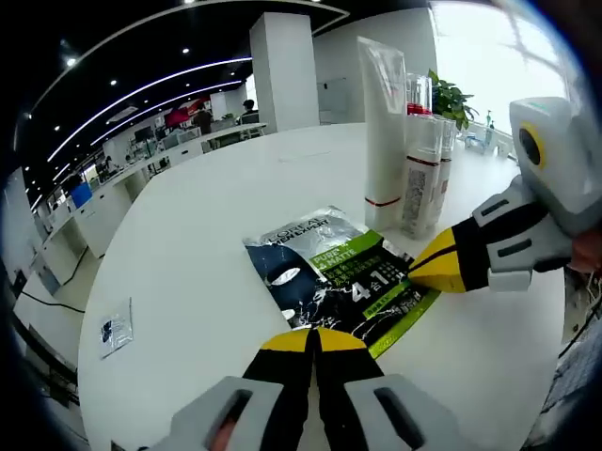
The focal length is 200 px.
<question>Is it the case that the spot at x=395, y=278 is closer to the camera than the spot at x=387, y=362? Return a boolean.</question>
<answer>False</answer>
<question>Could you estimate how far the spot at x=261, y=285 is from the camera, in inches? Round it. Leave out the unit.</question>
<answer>6</answer>
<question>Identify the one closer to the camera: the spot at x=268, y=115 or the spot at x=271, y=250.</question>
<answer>spot at x=271, y=250</answer>
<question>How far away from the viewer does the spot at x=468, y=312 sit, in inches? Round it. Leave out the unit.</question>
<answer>4</answer>
